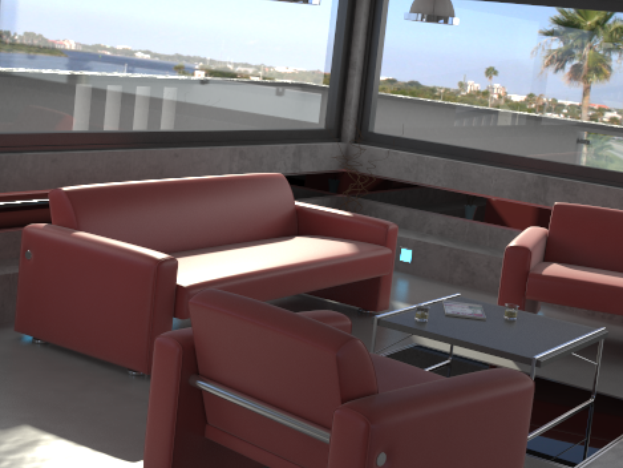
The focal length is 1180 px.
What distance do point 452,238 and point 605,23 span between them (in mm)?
2201

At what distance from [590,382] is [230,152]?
11.2ft

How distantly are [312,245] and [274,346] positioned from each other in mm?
3587

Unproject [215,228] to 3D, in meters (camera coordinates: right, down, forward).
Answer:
(-0.63, -0.04, 7.74)

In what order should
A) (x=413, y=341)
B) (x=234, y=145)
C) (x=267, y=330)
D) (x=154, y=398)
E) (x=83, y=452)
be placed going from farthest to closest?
(x=234, y=145), (x=413, y=341), (x=83, y=452), (x=154, y=398), (x=267, y=330)

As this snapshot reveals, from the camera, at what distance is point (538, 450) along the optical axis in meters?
5.90

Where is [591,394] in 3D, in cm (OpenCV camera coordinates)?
(165, 94, 698)

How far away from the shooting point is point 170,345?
15.4 ft

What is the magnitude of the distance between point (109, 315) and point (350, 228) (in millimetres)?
2443

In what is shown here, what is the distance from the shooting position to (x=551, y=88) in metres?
9.73

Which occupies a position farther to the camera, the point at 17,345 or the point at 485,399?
the point at 17,345

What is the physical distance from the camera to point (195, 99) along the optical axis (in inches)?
353

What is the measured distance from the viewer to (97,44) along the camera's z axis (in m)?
7.97

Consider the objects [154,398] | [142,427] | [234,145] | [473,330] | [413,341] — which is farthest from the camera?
[234,145]

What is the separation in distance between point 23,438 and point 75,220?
1745 millimetres

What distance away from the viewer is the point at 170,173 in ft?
28.3

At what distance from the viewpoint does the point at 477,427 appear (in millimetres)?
4454

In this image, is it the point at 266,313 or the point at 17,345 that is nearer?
the point at 266,313

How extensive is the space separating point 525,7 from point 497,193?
1.57 m

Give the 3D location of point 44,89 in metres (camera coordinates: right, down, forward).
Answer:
(-1.74, -0.94, 7.65)

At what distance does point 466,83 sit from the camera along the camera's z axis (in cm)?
1015

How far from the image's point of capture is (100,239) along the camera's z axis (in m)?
6.44

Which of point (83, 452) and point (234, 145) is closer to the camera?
point (83, 452)
